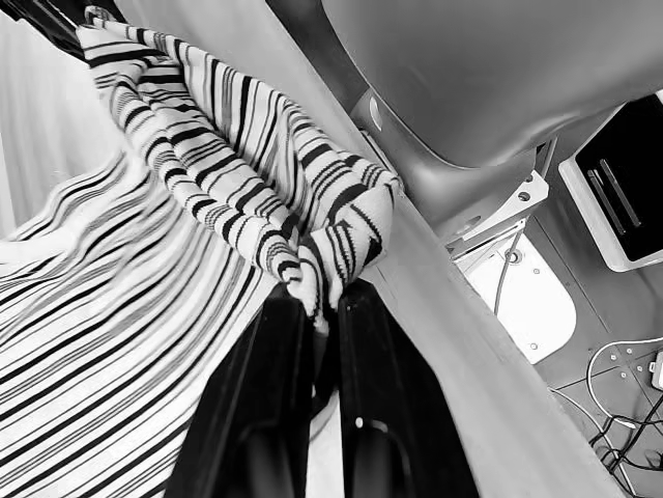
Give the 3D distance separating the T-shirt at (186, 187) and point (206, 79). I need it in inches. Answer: The actual distance between the T-shirt at (186, 187) and point (206, 79) is close to 2.2 inches.
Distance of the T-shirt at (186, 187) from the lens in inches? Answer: The camera sees the T-shirt at (186, 187) at a depth of 5.6 inches.
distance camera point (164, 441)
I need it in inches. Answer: The depth of point (164, 441) is 6.2 inches.
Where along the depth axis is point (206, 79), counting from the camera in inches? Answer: The distance from the camera to point (206, 79) is 6.0 inches.
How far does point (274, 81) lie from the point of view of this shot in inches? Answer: In camera coordinates, point (274, 81) has a depth of 8.9 inches.
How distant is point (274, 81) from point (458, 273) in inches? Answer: The distance separating point (458, 273) and point (274, 81) is roughly 7.3 inches.
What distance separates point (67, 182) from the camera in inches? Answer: The estimated depth of point (67, 182) from the camera is 8.6 inches.
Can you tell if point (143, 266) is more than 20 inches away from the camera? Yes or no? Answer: No
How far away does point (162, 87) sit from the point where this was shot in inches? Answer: Point (162, 87) has a depth from the camera of 6.1 inches.
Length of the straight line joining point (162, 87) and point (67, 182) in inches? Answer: From point (162, 87) to point (67, 182) it is 4.8 inches.
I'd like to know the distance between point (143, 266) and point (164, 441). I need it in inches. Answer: The estimated distance from point (164, 441) to point (143, 266) is 3.7 inches.
